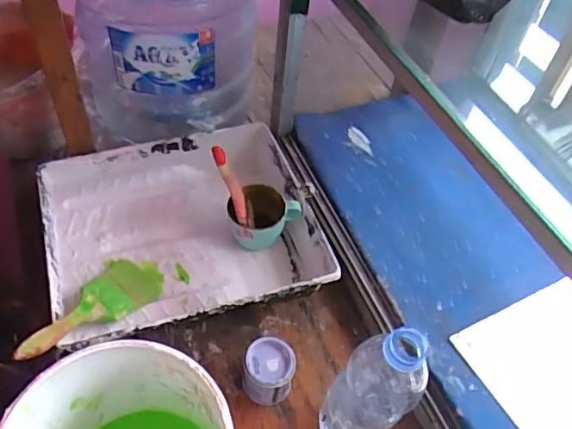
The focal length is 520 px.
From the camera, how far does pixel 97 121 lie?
0.92 metres

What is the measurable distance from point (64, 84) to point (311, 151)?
0.37 meters

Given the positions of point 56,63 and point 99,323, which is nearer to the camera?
point 99,323

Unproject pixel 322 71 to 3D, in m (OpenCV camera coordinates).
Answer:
(0.066, -0.258, 0.944)

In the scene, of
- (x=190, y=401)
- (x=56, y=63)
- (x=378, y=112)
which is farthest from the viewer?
(x=378, y=112)

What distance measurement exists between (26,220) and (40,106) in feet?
1.45

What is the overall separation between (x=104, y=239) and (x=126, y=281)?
76 mm

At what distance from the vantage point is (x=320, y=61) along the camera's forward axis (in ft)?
3.13

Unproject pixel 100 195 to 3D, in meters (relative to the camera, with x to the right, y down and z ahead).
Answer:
(-0.275, -0.029, 0.755)

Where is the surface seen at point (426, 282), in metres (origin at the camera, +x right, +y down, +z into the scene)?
(0.181, 0.087, 0.677)

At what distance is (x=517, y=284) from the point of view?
68.7 centimetres

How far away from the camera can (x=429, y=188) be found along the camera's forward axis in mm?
797

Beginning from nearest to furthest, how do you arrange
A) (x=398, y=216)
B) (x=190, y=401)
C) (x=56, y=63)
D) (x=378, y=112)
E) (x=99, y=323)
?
1. (x=190, y=401)
2. (x=99, y=323)
3. (x=56, y=63)
4. (x=398, y=216)
5. (x=378, y=112)

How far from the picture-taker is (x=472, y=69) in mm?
906

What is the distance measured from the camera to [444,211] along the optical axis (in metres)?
0.77

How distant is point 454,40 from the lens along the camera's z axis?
2.733 feet

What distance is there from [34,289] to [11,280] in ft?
0.19

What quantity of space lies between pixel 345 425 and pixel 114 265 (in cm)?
34.4

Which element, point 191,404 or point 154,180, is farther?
point 154,180

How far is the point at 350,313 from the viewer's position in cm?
68.5

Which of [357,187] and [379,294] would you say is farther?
[357,187]

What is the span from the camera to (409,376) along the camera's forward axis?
1.372 ft

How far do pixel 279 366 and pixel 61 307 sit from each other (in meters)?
0.26
